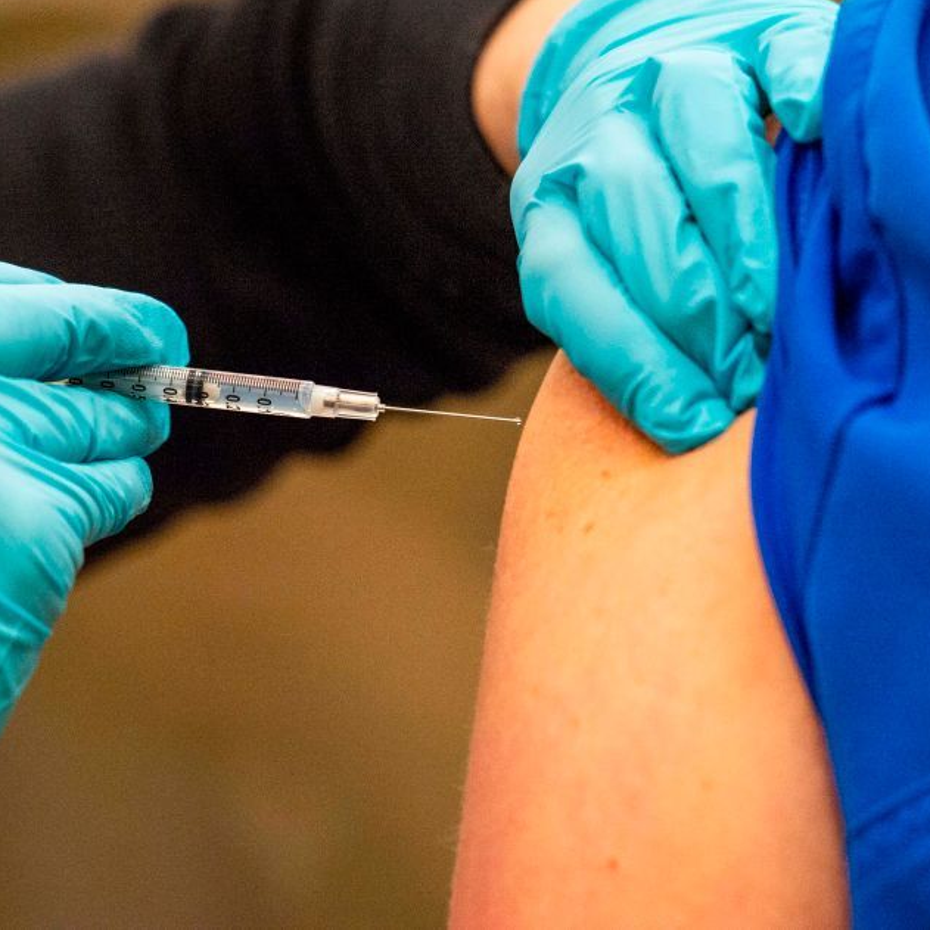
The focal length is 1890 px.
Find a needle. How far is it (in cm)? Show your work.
Pixel: (453, 414)
Edges: (379, 407), (522, 422)
Apparent size = sqrt((522 - 379)**2 + (422 - 407)**2) = 144 px
Real size ~ 2.5 cm
Depth = focal length * real size / apparent size = 1890 * 2.5 / 144 = 32.8 cm
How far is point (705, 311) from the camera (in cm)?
27.0
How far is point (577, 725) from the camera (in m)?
0.251
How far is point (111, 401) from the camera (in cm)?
31.6
